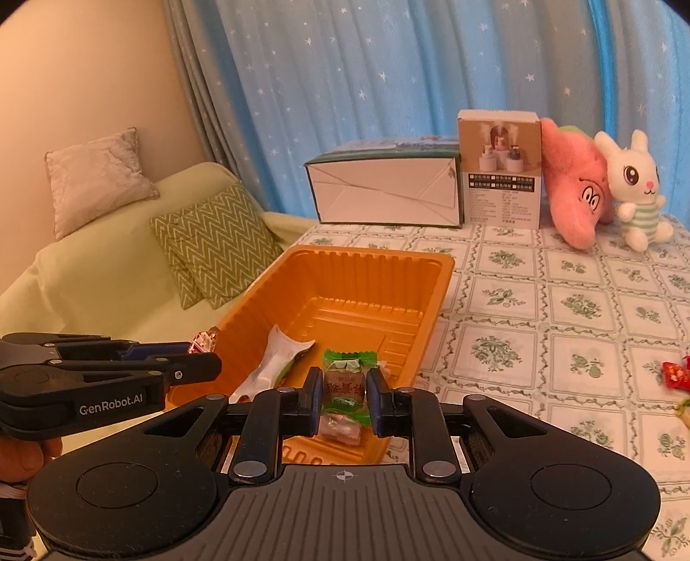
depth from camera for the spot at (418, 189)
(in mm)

It's about 496 millimeters away.

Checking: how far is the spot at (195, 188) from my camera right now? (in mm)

It's roughly 1152 millimeters from the lens.

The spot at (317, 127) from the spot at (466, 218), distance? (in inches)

Estimated: 28.2 inches.

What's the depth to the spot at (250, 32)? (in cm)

Close to 85.5 centimeters.

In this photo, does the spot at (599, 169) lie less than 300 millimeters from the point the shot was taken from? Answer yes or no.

no

